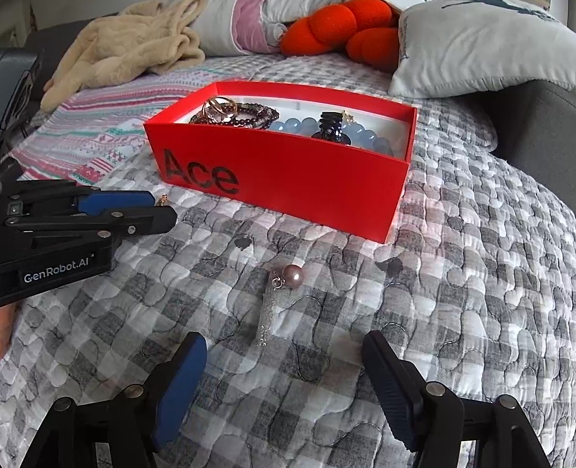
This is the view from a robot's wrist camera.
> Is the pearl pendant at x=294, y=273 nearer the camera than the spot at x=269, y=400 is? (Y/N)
N
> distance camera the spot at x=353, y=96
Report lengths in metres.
0.187 metres
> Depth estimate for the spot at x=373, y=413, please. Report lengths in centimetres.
9.2 centimetres
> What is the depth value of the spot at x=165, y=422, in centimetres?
5.7 centimetres
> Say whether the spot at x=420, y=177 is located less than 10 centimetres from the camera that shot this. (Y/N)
N
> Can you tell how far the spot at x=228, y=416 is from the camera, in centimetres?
9.3 centimetres
